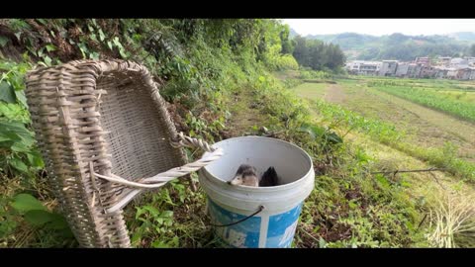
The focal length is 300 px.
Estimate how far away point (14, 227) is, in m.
0.817
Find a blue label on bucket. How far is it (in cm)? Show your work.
Location: (253, 227)
Edges: (213, 222), (294, 229)
Size in pixels = √((294 − 213)² + (229 − 222)²) = 81 px
Real size ≈ 23.2 cm
Distance from the camera = focal length × real size / size in pixels = 300 × 23.2 / 81 = 85.9 cm
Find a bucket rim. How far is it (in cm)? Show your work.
Location: (261, 188)
Edges: (200, 170), (313, 166)
Size in pixels = √((313 − 200)² + (170 − 166)²) = 113 px
Real size ≈ 29.5 cm
Distance from the camera = focal length × real size / size in pixels = 300 × 29.5 / 113 = 78.3 cm
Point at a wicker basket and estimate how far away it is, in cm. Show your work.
Location: (103, 141)
Edges: (85, 60), (125, 246)
Size in pixels = √((125 − 85)² + (246 − 60)²) = 190 px
Real size ≈ 43.8 cm
Distance from the camera = focal length × real size / size in pixels = 300 × 43.8 / 190 = 69.2 cm
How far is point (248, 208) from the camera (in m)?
0.784
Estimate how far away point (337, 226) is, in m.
1.112
